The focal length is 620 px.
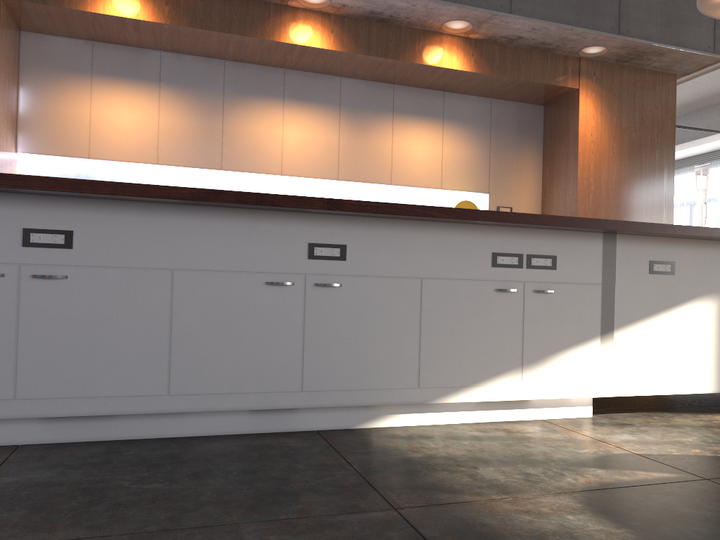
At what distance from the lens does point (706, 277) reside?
3.26 meters

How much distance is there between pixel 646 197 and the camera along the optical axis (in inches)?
226

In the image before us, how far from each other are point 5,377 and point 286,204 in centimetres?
117

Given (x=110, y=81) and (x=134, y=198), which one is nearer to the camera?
(x=134, y=198)

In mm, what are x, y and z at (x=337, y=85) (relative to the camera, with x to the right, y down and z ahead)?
(-426, -1702, 5348)

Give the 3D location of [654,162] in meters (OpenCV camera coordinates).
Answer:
(2.48, -1.12, 5.77)

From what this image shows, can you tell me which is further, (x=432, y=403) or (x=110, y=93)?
(x=110, y=93)

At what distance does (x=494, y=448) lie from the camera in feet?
7.91

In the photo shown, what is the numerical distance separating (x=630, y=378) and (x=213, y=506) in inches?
86.7

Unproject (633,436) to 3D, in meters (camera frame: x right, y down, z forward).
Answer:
(1.07, 0.66, 2.68)

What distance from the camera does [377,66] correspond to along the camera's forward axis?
5.10m

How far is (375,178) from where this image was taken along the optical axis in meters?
5.46

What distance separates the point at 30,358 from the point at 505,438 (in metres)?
1.84

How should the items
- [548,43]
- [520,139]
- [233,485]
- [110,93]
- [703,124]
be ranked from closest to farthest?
1. [233,485]
2. [110,93]
3. [548,43]
4. [520,139]
5. [703,124]

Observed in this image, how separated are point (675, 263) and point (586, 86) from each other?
9.40ft

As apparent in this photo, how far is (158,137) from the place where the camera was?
192 inches

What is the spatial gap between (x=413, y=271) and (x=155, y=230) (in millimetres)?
1064

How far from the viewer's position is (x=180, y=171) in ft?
16.9

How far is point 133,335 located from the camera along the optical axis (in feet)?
7.69

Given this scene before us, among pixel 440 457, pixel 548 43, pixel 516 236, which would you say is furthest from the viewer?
pixel 548 43

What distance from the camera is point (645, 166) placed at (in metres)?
5.74

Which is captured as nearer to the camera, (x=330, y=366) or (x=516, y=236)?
(x=330, y=366)

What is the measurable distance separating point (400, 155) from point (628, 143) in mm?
2095
